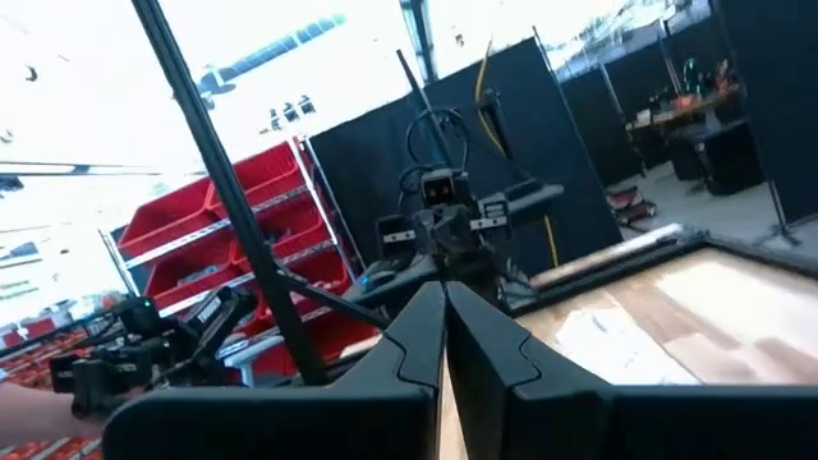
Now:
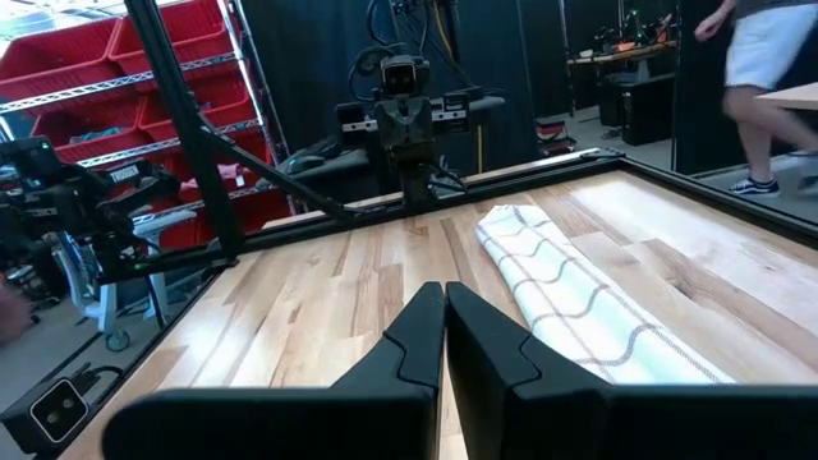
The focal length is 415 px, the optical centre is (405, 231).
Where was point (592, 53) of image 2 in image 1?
[650, 113]
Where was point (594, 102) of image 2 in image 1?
[666, 159]
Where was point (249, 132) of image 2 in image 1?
[326, 251]
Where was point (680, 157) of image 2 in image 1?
[784, 200]
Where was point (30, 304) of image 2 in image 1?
hidden
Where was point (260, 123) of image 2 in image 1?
[334, 242]
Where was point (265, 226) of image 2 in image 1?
[343, 354]
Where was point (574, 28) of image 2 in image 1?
[624, 93]
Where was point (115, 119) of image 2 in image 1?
[213, 258]
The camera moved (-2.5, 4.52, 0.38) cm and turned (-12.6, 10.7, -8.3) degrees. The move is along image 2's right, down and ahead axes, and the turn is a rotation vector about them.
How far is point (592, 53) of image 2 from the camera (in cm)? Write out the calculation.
In image 1: (650, 113)
Lens distortion: small
With the camera's turn undone = (650, 113) rotated by (12.6, -10.7, 8.3) degrees = (589, 55)
Parallax in x = 589 - 592 = -3 px, too small to triangulate
Depth ~ 441.0 cm
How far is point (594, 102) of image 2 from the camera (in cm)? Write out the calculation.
In image 1: (666, 159)
Lens distortion: small
With the camera's turn undone = (666, 159) rotated by (12.6, -10.7, 8.3) degrees = (592, 104)
Parallax in x = 592 - 594 = -2 px, too small to triangulate
Depth ~ 471.3 cm
